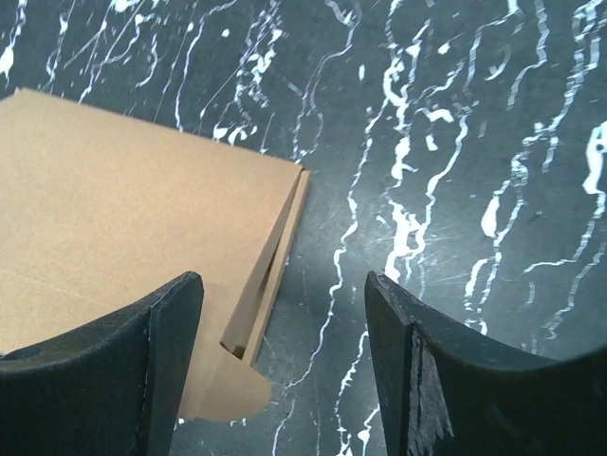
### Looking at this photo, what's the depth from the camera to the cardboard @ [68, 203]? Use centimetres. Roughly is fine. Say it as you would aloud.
twenty-one centimetres

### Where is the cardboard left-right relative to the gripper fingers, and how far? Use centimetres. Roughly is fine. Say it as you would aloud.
eleven centimetres left

